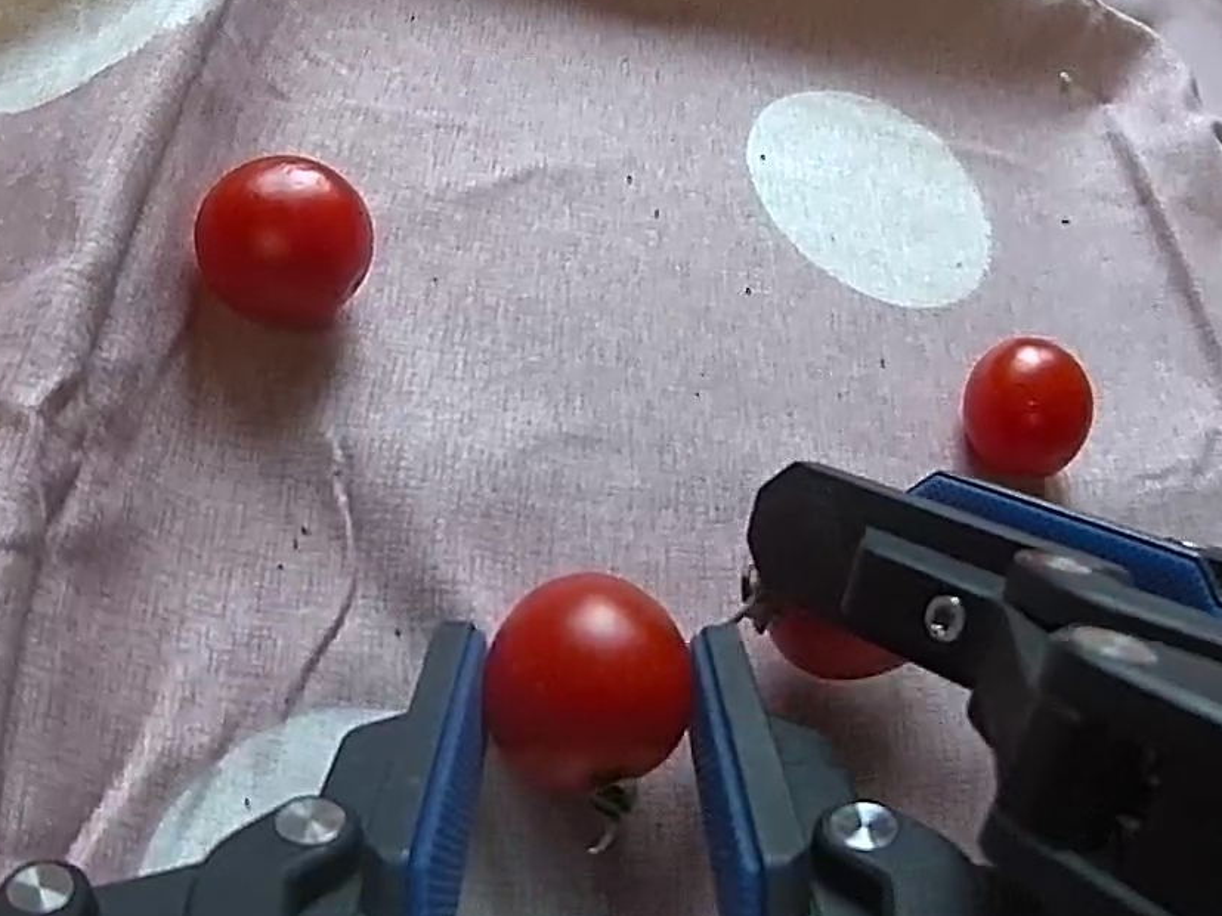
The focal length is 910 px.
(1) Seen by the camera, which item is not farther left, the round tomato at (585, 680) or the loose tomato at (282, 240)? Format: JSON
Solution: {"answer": "the round tomato"}
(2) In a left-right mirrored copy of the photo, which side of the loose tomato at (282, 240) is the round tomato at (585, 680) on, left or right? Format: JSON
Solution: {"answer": "left"}
